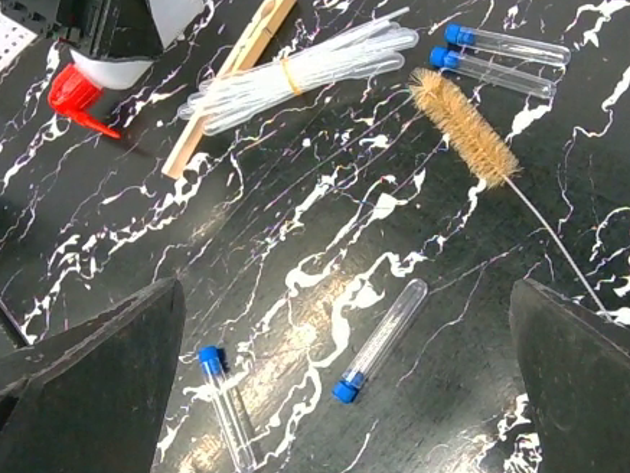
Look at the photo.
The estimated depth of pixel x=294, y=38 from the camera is 44.5 cm.
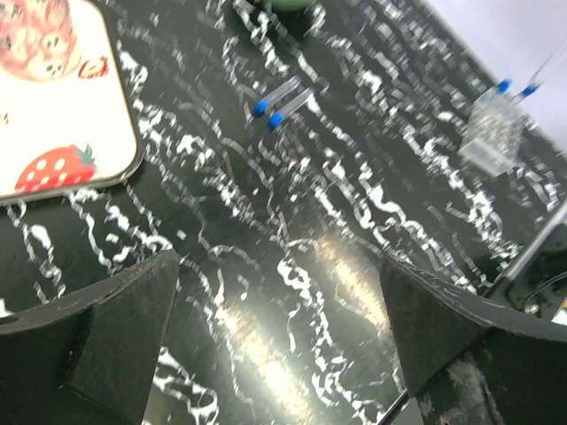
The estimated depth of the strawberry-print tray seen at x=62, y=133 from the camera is 37.5 cm.
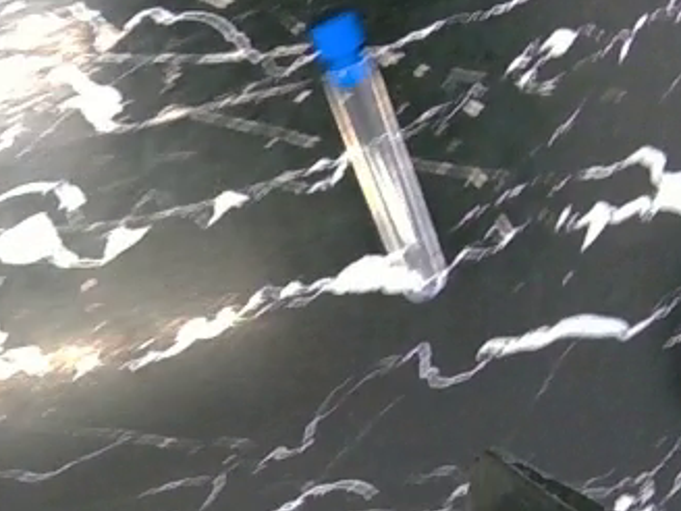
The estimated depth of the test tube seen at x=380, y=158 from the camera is 25.0 cm.
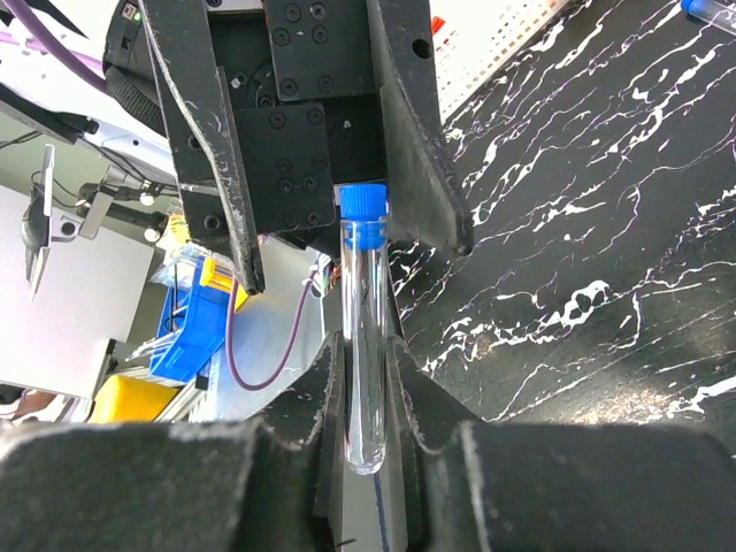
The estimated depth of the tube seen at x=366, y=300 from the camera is 12.1 cm.
